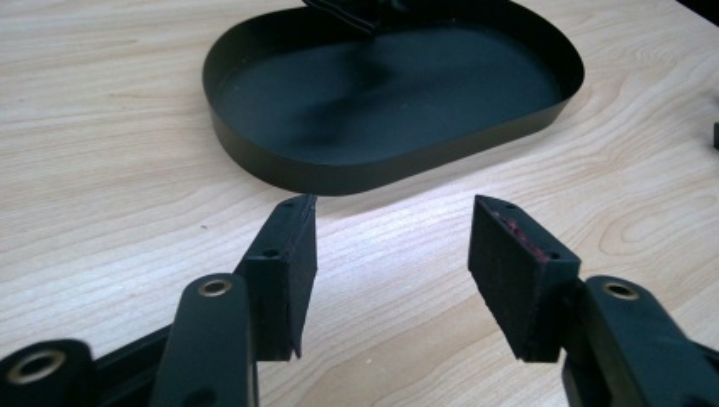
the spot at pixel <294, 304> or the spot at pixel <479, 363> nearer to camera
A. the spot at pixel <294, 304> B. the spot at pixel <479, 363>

A.

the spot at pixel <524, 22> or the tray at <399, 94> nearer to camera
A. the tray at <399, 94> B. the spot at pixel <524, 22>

A.

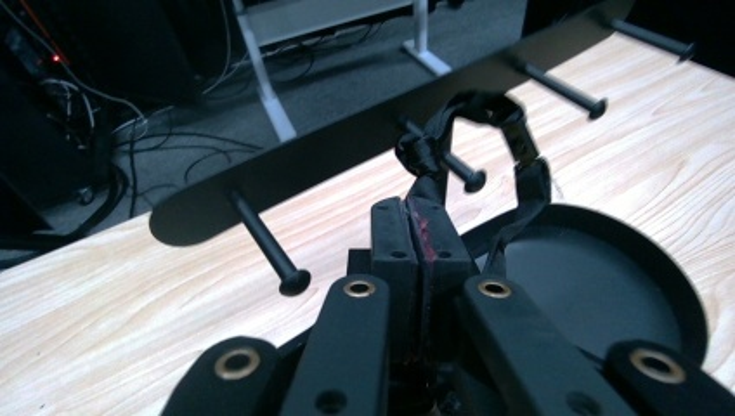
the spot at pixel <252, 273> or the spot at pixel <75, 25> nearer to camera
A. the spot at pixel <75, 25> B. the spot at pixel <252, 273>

B.

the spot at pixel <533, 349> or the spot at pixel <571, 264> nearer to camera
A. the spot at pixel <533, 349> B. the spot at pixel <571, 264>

A.

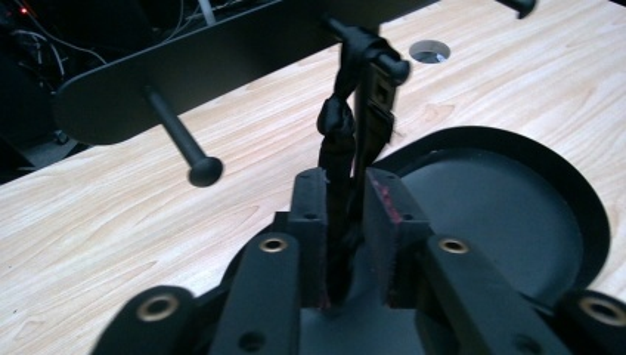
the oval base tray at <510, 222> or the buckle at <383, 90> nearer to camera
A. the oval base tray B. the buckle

B.

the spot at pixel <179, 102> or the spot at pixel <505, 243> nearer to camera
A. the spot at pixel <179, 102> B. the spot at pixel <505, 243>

A.

